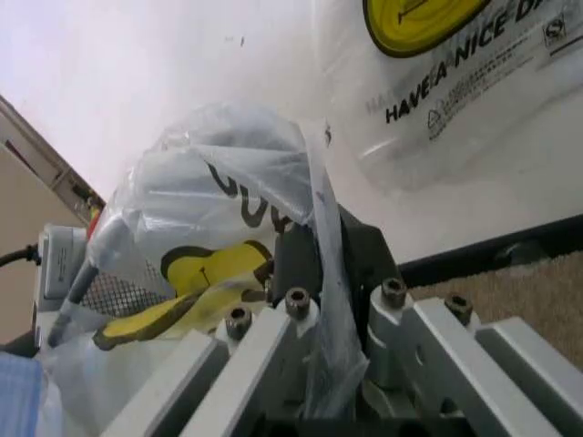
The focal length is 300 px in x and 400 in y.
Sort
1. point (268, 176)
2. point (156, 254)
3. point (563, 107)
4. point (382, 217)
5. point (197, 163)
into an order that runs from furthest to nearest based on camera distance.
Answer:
point (382, 217) > point (563, 107) > point (156, 254) > point (197, 163) > point (268, 176)

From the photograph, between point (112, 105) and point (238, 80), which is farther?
point (112, 105)

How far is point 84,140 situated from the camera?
0.628m

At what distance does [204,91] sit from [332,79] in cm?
21.2

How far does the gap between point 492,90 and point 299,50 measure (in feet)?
0.773

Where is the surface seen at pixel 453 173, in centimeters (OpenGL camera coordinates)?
(23.6, 5.2, -42.5)

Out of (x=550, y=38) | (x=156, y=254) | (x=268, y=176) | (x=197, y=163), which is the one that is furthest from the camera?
(x=550, y=38)

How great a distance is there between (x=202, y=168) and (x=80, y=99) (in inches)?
22.19

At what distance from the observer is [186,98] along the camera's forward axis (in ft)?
1.617

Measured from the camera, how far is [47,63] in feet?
1.755

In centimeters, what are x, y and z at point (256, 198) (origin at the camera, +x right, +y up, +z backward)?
(-1.6, 0.9, -14.6)

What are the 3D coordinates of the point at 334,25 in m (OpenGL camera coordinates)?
(0.053, 0.172, -0.344)

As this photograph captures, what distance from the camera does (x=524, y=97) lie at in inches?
13.40

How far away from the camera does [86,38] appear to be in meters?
0.482

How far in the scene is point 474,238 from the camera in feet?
1.562

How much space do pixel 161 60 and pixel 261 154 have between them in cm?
41.2

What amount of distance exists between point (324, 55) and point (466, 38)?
15.8 centimetres

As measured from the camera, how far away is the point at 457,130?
364 millimetres

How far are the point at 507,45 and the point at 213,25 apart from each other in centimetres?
35.8

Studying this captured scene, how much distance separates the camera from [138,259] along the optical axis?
197 mm

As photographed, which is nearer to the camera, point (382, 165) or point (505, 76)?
point (505, 76)

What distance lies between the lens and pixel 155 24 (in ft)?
1.421

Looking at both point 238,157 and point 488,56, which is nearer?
point 238,157
